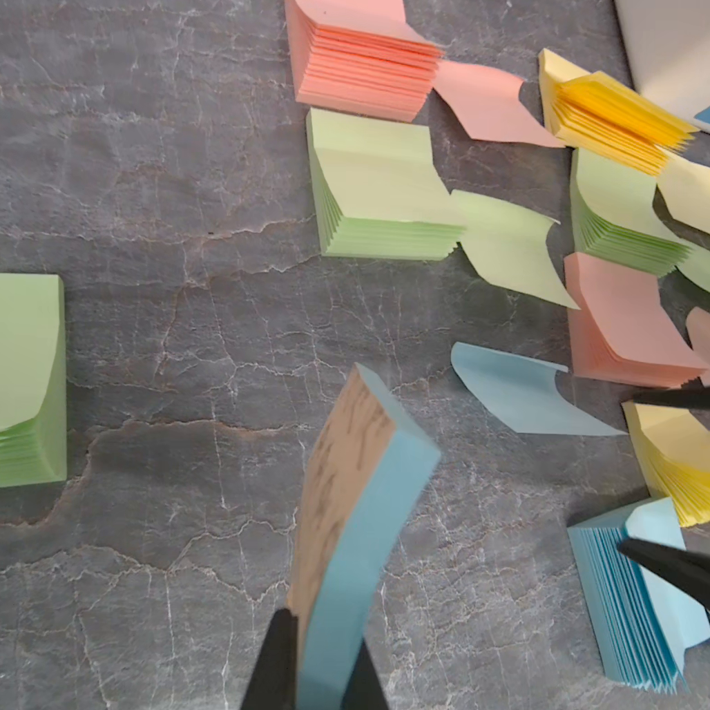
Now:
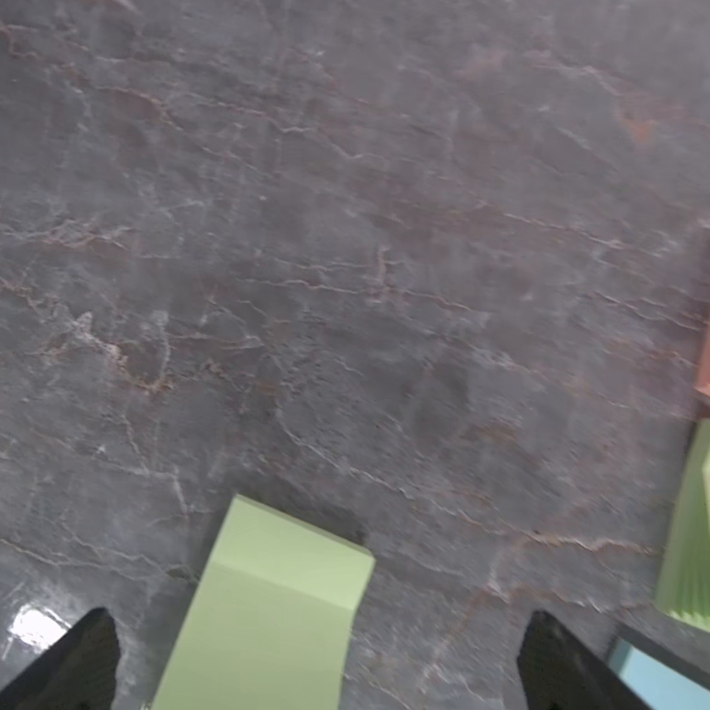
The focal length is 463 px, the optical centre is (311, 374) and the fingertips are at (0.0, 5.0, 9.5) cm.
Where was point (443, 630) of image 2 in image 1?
[160, 325]
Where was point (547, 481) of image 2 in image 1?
[205, 195]
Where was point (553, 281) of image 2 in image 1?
[152, 50]
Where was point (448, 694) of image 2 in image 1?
[183, 368]
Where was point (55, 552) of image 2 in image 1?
out of view
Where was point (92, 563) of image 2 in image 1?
out of view
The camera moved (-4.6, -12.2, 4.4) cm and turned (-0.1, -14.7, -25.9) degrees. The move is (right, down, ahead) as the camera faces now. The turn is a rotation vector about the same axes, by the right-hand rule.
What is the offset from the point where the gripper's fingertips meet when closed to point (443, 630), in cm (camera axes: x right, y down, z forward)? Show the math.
Match in image 1: (160, 325)
Lens distortion: small
Corrected for the turn = (160, 325) rotated by (0.1, 14.7, 25.9) degrees = (315, 293)
Parallax in y = 293 − 630 = -337 px
Pixels from centre = 293 − 374 = -81 px
Depth = (focal length × move down − pixels from centre × move ahead) ÷ parallax = (463 × (-12.2) − (-81) × 4.4) ÷ (-337) = (-5648.6 − (-356.4)) ÷ (-337) = -5292.2 ÷ (-337) = 15.7 cm
Right of the camera ≈ 4.5 cm
Down from the camera ≈ 8.1 cm
From the fingertips = (right, down, depth) − fingertips = (4.5, 8.1, 15.7) − (0.0, 5.0, 9.5) = (4.5, 3.1, 6.2) cm
Between the fingers? no
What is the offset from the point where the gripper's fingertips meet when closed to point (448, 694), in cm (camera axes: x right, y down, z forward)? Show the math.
Match in image 1: (183, 368)
Lens distortion: small
Corrected for the turn = (183, 368) rotated by (0.1, 14.7, 25.9) degrees = (316, 340)
Parallax in y = 340 − 694 = -354 px
Pixels from centre = 340 − 374 = -34 px
Depth = (focal length × move down − pixels from centre × move ahead) ÷ parallax = (463 × (-12.2) − (-34) × 4.4) ÷ (-354) = (-5648.6 − (-149.6)) ÷ (-354) = -5499 ÷ (-354) = 15.5 cm
Right of the camera ≈ 4.6 cm
Down from the camera ≈ 10.0 cm
From the fingertips = (right, down, depth) − fingertips = (4.6, 10.0, 15.5) − (0.0, 5.0, 9.5) = (4.6, 5.0, 6.0) cm
Between the fingers? no
